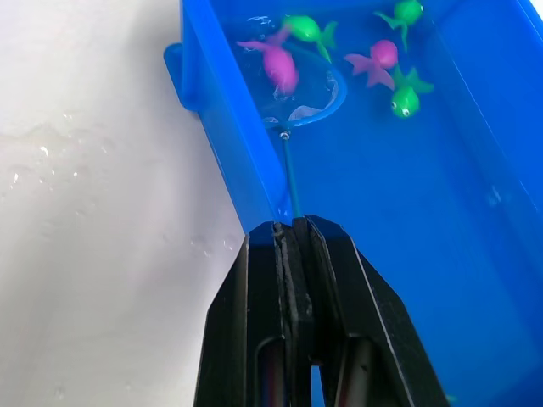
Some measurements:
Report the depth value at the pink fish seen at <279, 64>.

188mm

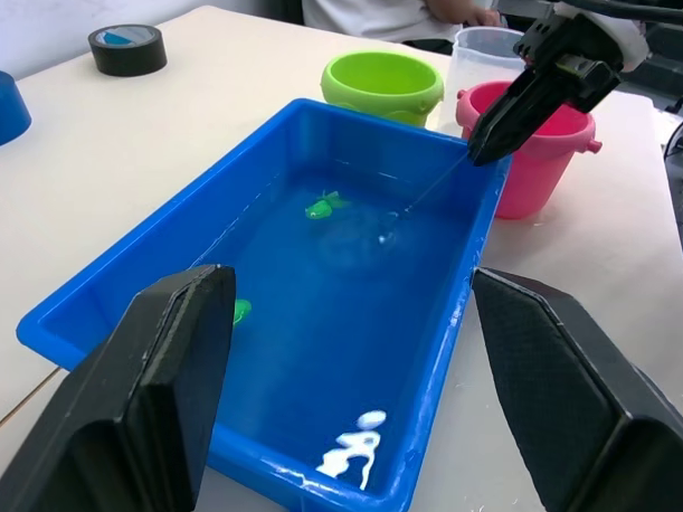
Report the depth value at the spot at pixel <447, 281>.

304mm

